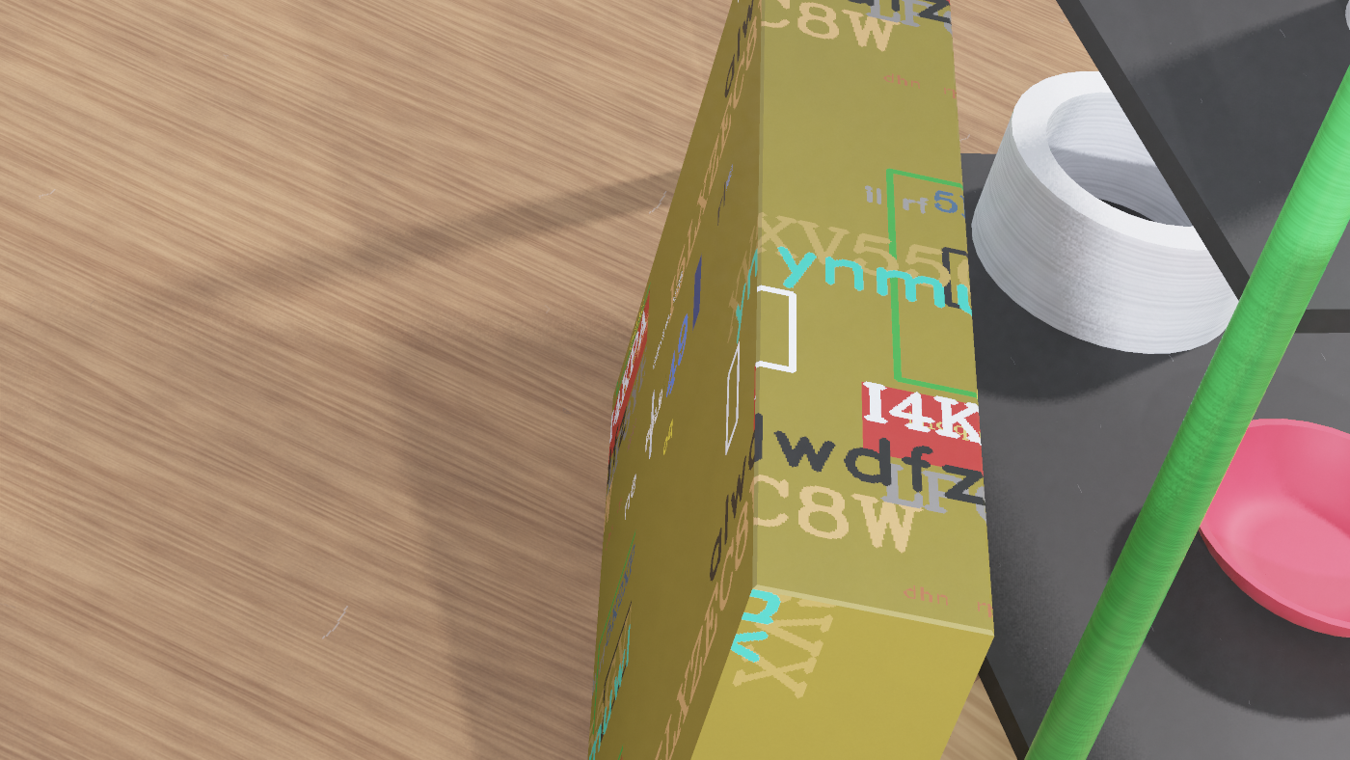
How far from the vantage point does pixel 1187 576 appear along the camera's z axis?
98.1 centimetres

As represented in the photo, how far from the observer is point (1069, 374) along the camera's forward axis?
1.046 m

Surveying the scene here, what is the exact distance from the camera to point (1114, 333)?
3.473 ft

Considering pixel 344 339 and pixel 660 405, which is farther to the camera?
pixel 344 339

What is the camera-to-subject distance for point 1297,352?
1.088m

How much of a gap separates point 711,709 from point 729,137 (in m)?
0.213

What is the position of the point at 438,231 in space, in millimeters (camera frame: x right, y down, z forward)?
(-81, -51, 1038)

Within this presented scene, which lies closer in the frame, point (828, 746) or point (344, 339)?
point (828, 746)

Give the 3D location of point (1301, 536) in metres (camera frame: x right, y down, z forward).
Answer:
(0.208, 0.052, 1.004)

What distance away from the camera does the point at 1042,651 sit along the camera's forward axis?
36.94 inches

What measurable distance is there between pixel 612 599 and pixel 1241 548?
0.229m

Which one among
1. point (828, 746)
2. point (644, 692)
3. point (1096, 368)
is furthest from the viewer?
point (1096, 368)

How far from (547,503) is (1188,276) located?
0.816 ft

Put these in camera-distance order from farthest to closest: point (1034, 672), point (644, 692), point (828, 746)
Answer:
1. point (1034, 672)
2. point (644, 692)
3. point (828, 746)

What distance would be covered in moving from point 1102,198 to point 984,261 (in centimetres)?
7.4

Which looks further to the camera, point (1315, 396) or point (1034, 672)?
point (1315, 396)

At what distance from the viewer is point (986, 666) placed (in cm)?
93.0

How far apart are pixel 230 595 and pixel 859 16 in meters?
0.251

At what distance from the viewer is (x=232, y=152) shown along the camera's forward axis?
1044 millimetres

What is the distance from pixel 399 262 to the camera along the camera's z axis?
1.021 m

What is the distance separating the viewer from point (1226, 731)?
3.054 feet

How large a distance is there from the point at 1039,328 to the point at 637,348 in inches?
7.01

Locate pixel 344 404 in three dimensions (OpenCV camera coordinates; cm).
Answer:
(-10.5, 0.8, 96.2)
